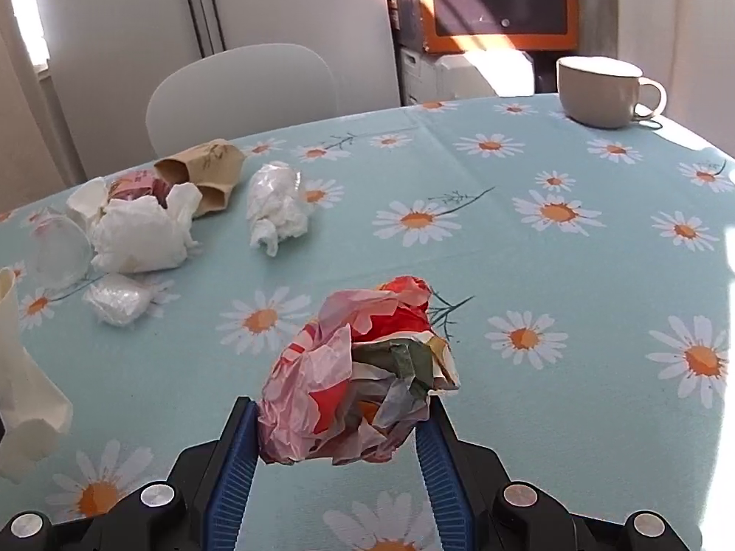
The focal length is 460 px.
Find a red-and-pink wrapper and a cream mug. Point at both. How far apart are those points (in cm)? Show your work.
Red-and-pink wrapper: pixel (342, 409), depth ≈ 10.5 cm
Cream mug: pixel (596, 88), depth ≈ 38.4 cm
Offset in the image plane ≈ 37.5 cm
Depth offset = 38.4 - 10.5 = 27.9 cm
Straight-line distance = √(offset in the image plane² + depth offset²) = √(37.5² + 27.9²) = 46.7 cm
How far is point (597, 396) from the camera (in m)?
0.177
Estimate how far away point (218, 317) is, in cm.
26.6
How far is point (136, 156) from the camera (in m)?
1.239
